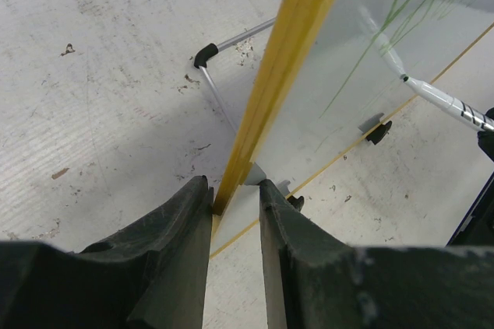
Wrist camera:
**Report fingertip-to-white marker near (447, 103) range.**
13.4 cm.

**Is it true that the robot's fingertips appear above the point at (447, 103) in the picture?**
No.

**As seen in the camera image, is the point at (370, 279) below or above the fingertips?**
Below.

